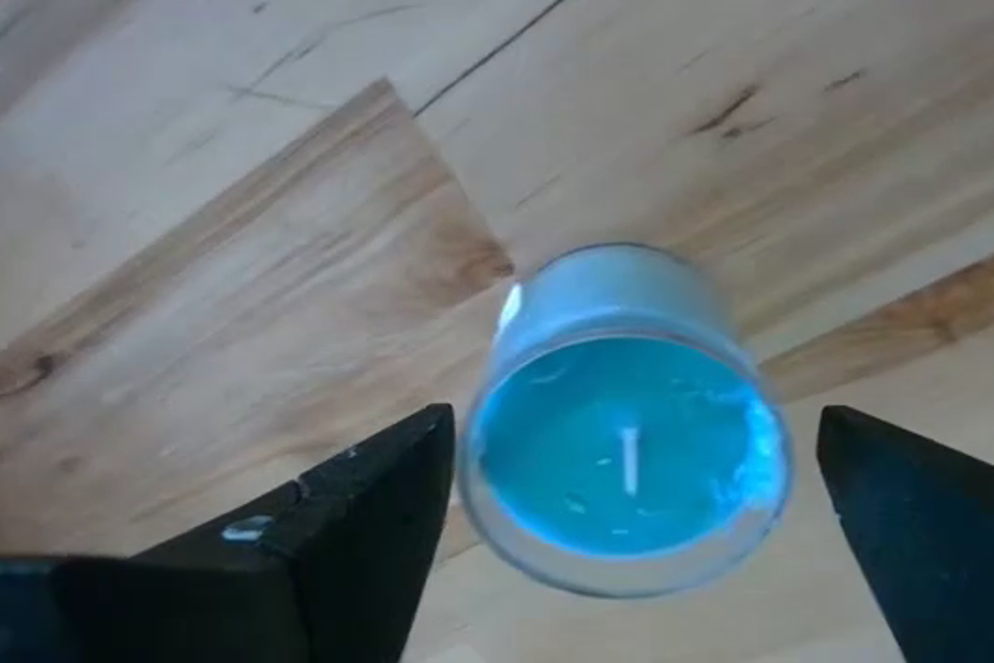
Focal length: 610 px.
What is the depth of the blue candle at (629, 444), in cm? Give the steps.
Real span ≈ 4.7 cm
Edges: (485, 470), (774, 420)
Apparent span = sqrt((774 - 485)^2 + (470 - 420)^2) = 293 px
Depth = focal length * real span / apparent span = 610 * 4.7 / 293 = 9.8 cm
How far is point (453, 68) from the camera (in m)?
0.107
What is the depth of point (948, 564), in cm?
7.2
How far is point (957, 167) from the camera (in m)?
0.112
